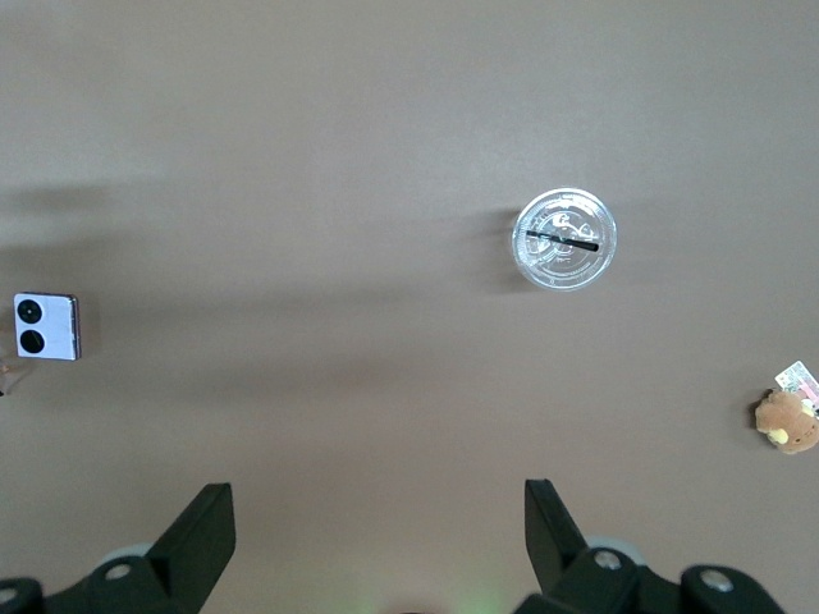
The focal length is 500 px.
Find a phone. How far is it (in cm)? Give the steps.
Location: (46, 319)
Opposite edges: (47, 293), (47, 358)
Span in pixels = 358 - 293 = 65 px
Physical span ≈ 8.6 cm
Distance = focal length * physical span / span in pixels = 500 * 8.6 / 65 = 66.2 cm
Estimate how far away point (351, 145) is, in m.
0.592
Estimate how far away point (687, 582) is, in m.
0.098
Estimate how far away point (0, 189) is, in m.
0.619
